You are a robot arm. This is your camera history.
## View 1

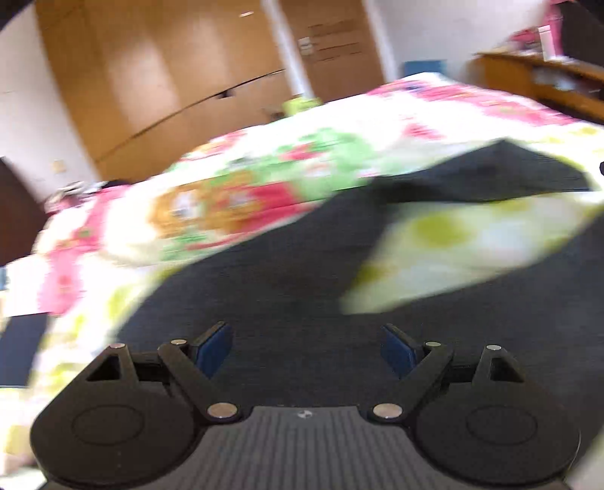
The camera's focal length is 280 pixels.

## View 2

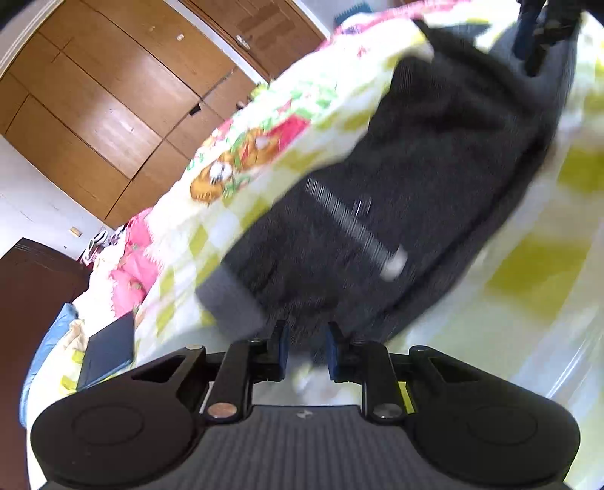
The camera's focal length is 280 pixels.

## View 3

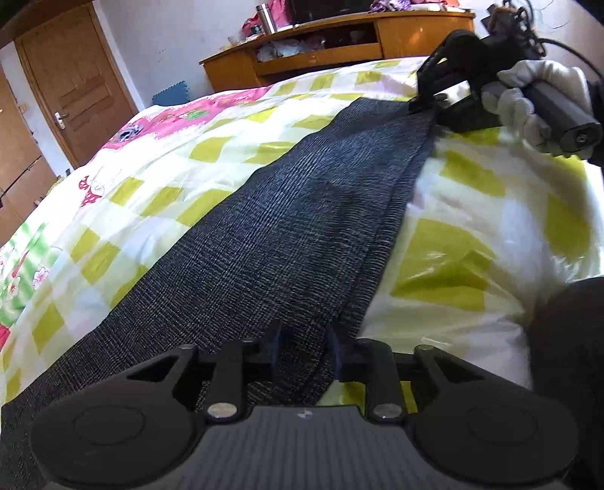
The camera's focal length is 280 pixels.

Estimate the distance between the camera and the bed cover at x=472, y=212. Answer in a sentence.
By my estimate, the bed cover at x=472, y=212 is 167 millimeters from the camera.
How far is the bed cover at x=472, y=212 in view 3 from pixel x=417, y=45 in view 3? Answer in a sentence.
The distance of the bed cover at x=472, y=212 in view 3 from pixel x=417, y=45 in view 3 is about 972 millimeters.
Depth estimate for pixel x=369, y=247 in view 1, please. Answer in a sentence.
Pixel x=369, y=247 in view 1 appears at a camera distance of 299 millimeters.
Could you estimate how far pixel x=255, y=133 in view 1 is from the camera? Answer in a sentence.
From where the picture was taken, pixel x=255, y=133 in view 1 is about 861 millimeters away.
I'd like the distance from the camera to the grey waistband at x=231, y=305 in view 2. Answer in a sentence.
The grey waistband at x=231, y=305 in view 2 appears at a camera distance of 241 millimeters.
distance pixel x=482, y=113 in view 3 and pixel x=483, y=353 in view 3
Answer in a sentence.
The vector from pixel x=482, y=113 in view 3 to pixel x=483, y=353 in view 3 has a length of 240 millimeters.
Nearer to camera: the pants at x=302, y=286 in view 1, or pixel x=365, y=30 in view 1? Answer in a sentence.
Weighing the pants at x=302, y=286 in view 1 against pixel x=365, y=30 in view 1 for camera distance, the nearer is the pants at x=302, y=286 in view 1.
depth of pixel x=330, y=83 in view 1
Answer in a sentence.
The picture puts pixel x=330, y=83 in view 1 at a depth of 2271 millimeters.
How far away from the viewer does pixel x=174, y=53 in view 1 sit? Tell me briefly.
The scene depth at pixel x=174, y=53 in view 1 is 1396 millimeters.
